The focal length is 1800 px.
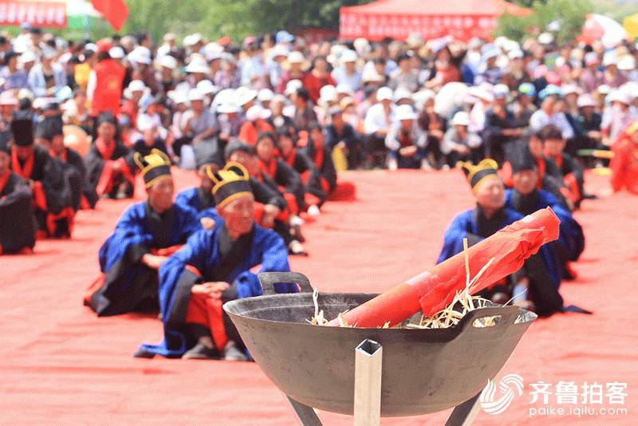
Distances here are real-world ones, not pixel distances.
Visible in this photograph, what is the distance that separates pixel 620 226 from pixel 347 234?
2.33 meters

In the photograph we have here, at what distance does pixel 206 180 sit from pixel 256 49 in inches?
545

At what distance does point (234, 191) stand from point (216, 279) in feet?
1.56

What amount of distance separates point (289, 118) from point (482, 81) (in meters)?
4.47

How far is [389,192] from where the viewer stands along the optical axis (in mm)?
18200

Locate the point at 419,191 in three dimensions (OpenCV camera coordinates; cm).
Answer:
(101, -21, 1822)

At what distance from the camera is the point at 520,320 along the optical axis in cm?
447

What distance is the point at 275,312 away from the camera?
15.7ft

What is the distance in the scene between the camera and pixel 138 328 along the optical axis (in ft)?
30.9

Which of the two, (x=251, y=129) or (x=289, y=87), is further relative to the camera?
(x=289, y=87)

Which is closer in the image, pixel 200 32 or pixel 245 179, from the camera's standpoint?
pixel 245 179

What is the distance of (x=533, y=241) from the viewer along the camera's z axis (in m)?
4.50

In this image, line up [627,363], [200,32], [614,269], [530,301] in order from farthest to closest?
1. [200,32]
2. [614,269]
3. [530,301]
4. [627,363]

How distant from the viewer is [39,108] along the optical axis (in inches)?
779

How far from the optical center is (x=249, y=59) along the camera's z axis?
24.3m

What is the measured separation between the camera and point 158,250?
9.88 metres

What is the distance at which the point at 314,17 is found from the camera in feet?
146

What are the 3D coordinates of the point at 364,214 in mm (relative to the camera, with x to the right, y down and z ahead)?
(409, 11, 16384)

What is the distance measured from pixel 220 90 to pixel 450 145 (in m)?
3.28

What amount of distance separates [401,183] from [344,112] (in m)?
2.80

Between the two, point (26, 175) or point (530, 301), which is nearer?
point (530, 301)

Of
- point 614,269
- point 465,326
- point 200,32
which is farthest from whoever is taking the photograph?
point 200,32

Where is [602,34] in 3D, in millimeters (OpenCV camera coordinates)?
(5614, -3530, 35742)
